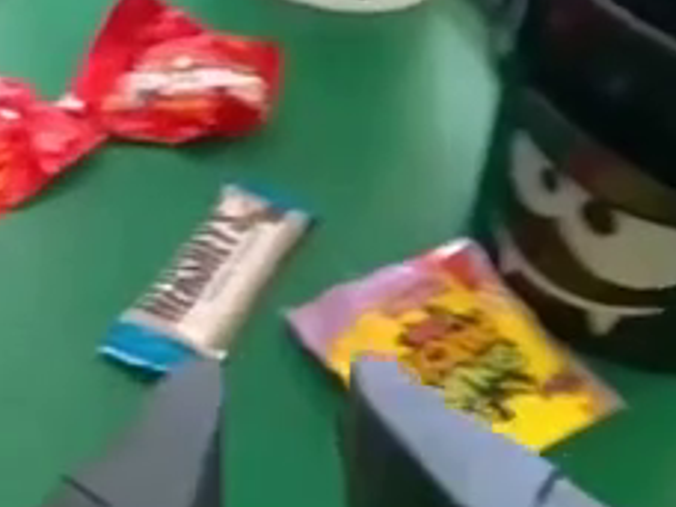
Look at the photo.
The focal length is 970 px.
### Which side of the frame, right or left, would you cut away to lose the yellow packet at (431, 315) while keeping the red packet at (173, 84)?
right

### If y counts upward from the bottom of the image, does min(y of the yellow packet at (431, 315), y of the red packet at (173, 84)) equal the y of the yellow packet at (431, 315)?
yes

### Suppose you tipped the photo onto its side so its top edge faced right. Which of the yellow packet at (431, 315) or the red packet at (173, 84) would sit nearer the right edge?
the red packet

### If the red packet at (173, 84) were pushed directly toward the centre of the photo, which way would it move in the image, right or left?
right

